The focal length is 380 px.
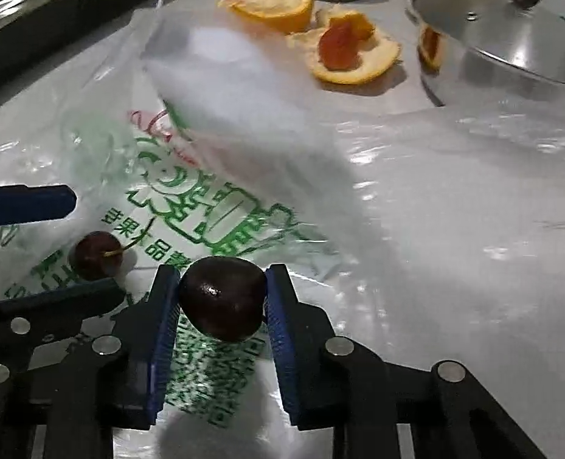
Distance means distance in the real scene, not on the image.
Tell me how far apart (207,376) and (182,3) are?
1.524 ft

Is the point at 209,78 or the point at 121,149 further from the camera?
the point at 121,149

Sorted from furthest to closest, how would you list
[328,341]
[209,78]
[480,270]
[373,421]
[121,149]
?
1. [121,149]
2. [480,270]
3. [209,78]
4. [328,341]
5. [373,421]

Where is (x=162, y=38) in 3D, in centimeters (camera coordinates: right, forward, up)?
(-4.9, 13.6, 8.0)

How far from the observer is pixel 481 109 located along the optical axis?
0.222 meters

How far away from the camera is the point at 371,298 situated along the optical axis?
0.524 feet

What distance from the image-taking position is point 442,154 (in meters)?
0.215

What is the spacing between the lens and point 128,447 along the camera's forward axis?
12.2 cm

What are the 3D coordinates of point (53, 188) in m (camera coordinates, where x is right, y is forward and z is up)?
(-0.108, 0.153, 0.017)

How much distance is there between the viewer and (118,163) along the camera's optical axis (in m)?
0.191

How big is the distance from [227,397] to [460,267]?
4.70 inches

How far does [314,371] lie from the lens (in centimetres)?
8.0

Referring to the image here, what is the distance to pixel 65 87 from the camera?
297 mm

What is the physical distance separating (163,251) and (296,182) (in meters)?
0.076

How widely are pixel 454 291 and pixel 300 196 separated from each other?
0.085 meters

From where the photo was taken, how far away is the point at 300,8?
0.274m
